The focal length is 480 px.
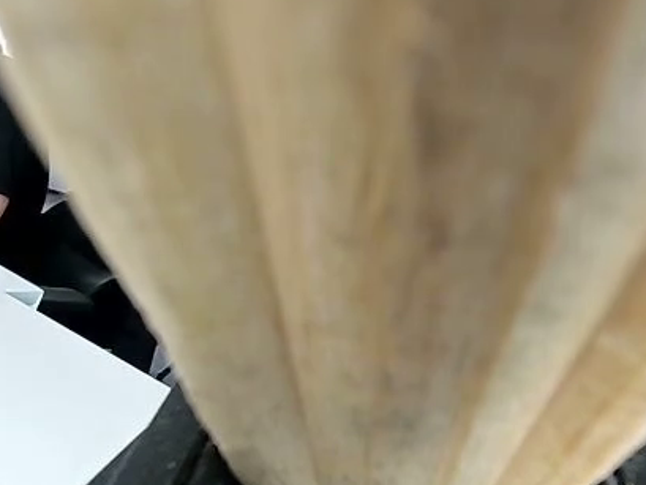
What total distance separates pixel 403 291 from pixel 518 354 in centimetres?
1.3

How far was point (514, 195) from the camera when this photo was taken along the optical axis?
0.116 feet

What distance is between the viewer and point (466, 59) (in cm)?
3.3

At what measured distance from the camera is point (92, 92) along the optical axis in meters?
0.038

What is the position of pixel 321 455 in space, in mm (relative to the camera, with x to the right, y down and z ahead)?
(0, 25, 54)

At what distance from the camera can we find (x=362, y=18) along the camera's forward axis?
0.033m

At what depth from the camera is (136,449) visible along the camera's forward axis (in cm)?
6.2

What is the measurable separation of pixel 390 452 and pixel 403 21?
4.2cm

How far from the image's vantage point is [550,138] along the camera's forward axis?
1.33 inches

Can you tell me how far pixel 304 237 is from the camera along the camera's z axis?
3.9cm

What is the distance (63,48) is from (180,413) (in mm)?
46

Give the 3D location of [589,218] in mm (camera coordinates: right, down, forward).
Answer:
(20, -2, 35)

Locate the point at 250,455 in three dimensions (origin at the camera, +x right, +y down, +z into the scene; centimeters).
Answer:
(-0.9, 2.6, 5.8)

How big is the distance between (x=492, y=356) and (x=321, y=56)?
2.9cm

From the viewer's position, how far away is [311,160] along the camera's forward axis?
37 millimetres

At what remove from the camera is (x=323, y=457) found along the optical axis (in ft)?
0.178

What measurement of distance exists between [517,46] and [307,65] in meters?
0.014
